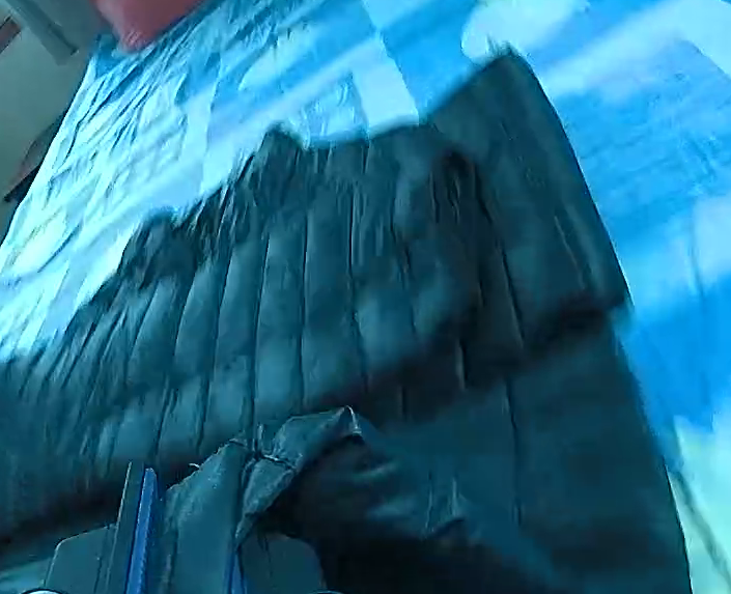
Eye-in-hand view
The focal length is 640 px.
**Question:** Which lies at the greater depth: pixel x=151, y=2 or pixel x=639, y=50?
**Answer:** Pixel x=151, y=2.

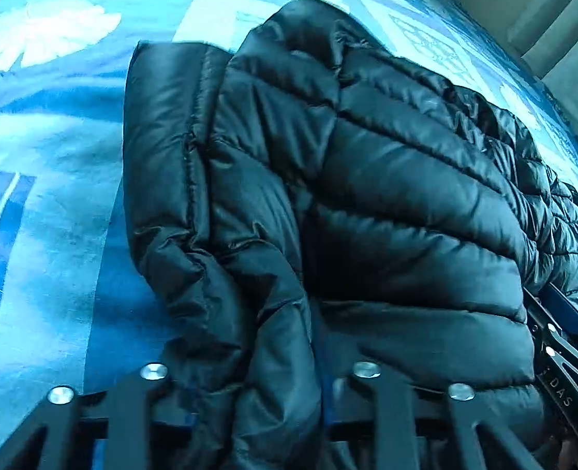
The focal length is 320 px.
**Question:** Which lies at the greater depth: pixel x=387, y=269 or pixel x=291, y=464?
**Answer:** Pixel x=387, y=269.

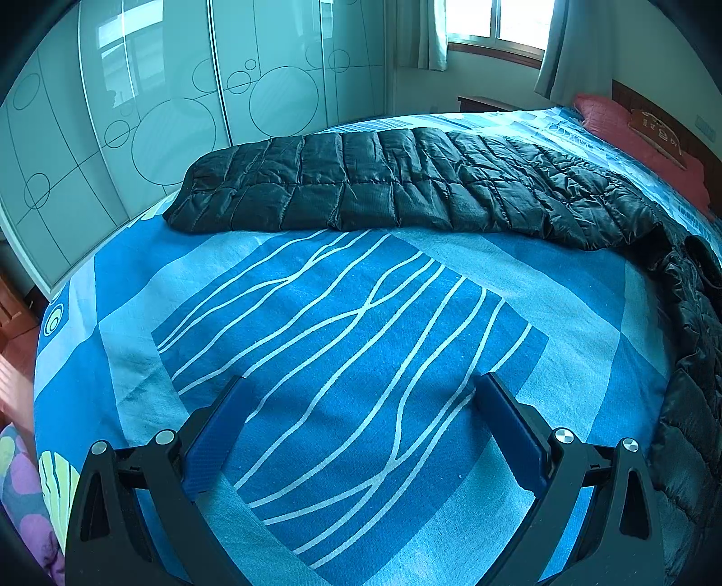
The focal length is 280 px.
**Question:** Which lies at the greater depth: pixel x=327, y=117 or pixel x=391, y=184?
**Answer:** Pixel x=327, y=117.

